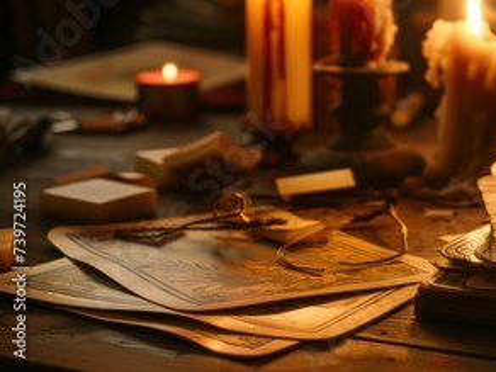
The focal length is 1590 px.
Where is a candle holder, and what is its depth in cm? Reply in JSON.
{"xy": [364, 129], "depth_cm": 94.1}
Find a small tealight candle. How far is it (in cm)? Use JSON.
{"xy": [169, 92], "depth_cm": 111.8}
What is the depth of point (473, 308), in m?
0.745
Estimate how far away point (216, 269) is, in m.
0.805
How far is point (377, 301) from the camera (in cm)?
77.3
